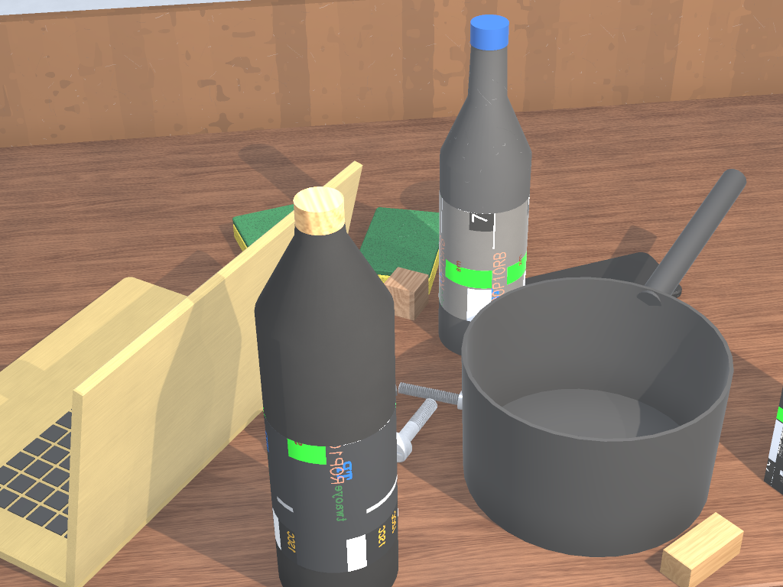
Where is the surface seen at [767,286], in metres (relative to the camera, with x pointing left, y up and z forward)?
(-0.358, 0.007, 1.233)

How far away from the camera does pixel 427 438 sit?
3.482 ft

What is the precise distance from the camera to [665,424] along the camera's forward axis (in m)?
1.065

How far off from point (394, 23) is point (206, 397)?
63.5 centimetres

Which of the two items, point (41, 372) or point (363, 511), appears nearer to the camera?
point (363, 511)

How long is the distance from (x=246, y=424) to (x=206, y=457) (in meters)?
0.057

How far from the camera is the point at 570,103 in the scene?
1.541 metres

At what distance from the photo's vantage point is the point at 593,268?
49.11 inches

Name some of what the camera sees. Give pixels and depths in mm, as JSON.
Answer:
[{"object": "pot", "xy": [601, 390], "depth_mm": 1101}, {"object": "bottle", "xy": [482, 190], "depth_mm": 1049}]

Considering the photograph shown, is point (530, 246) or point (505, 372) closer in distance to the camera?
point (505, 372)

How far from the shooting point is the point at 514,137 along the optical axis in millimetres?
1044

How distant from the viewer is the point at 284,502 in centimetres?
86.8

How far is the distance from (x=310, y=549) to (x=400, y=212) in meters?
0.501

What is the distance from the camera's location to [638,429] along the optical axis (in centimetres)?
106.1

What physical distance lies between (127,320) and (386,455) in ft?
1.354

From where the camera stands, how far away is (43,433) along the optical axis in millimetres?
1053

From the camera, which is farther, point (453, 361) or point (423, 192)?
point (423, 192)

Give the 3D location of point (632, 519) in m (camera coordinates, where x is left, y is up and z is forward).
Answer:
(-0.173, -0.162, 0.930)
